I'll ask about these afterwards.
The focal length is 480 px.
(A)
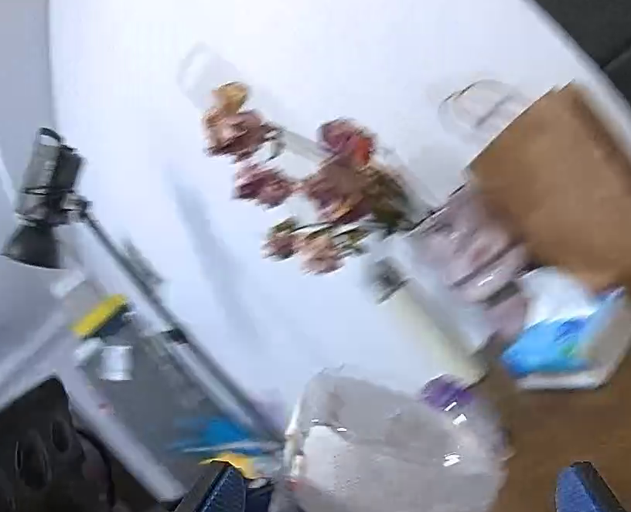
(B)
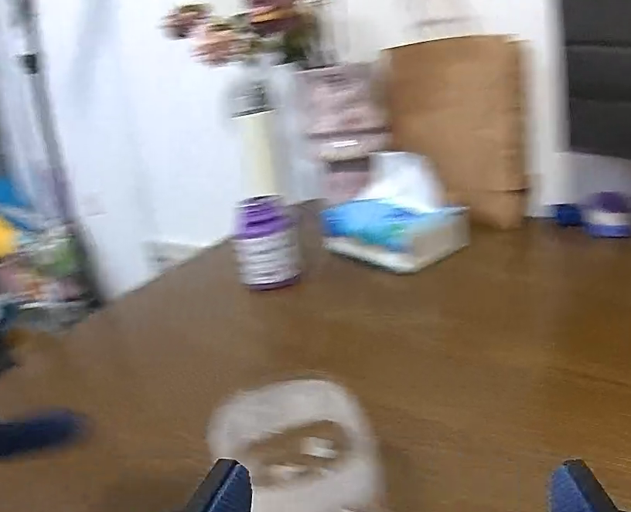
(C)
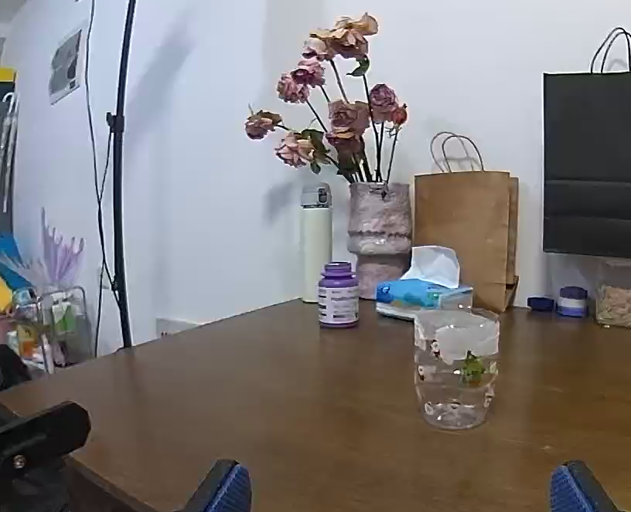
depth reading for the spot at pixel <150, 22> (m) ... 1.5
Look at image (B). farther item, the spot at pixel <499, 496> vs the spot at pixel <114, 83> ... spot at pixel <114, 83>
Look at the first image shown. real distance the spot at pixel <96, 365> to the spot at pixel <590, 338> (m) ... 2.8
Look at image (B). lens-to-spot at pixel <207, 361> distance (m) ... 0.4
